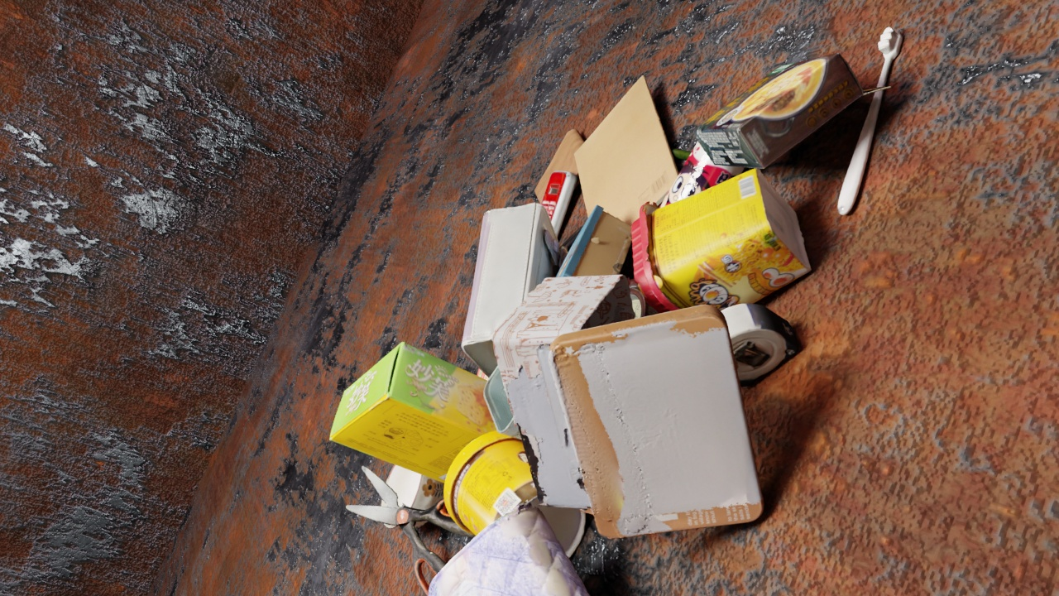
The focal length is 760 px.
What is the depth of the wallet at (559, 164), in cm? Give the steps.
Edge pixels: (578, 132), (539, 200)
True size ≈ 11.7 cm
Size in pixels = √((578 - 539)² + (200 - 132)²) = 78 px
Depth = focal length × true size / size in pixels = 760 × 11.7 / 78 = 114.0 cm
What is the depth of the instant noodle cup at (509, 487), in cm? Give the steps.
Edge pixels: (444, 483), (585, 516)
True size ≈ 14.7 cm
Size in pixels = √((585 - 444)² + (516 - 483)²) = 145 px
Depth = focal length × true size / size in pixels = 760 × 14.7 / 145 = 77.0 cm
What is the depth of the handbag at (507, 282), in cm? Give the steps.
Edge pixels: (521, 205), (491, 372)
True size ≈ 20.6 cm
Size in pixels = √((521 - 491)² + (372 - 205)²) = 170 px
Depth = focal length × true size / size in pixels = 760 × 20.6 / 170 = 92.1 cm
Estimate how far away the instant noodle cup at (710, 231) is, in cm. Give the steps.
Edge pixels: (634, 277), (799, 223)
True size ≈ 15.4 cm
Size in pixels = √((799 - 634)² + (277 - 223)²) = 174 px
Depth = focal length × true size / size in pixels = 760 × 15.4 / 174 = 67.3 cm
